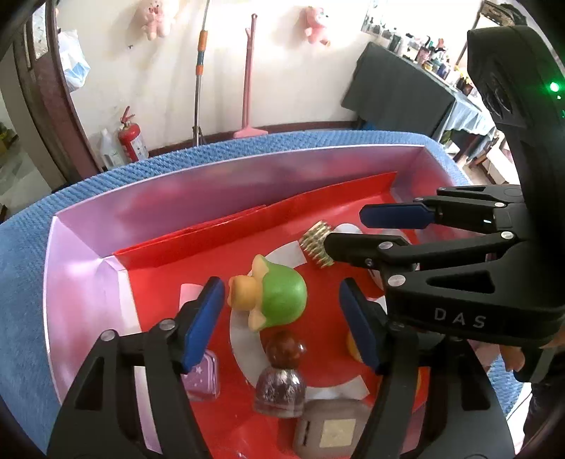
### Please work out how wide the green toy seen at (273, 295) is. Give it in metres. Just the number.
0.037

